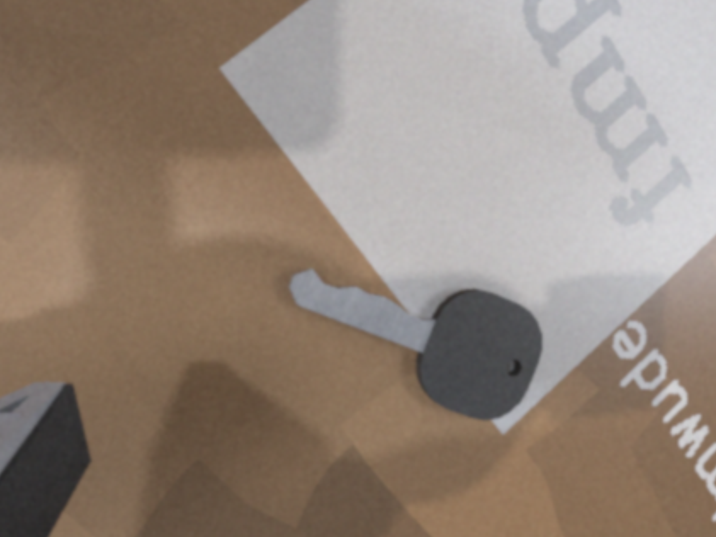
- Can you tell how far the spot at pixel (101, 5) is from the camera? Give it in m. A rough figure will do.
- 0.12 m.
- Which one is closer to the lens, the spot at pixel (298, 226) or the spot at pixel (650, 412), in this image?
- The spot at pixel (298, 226).
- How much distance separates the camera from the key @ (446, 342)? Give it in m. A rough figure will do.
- 0.14 m.
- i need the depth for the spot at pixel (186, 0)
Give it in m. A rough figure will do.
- 0.12 m.
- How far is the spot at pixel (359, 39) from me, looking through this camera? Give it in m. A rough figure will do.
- 0.13 m.
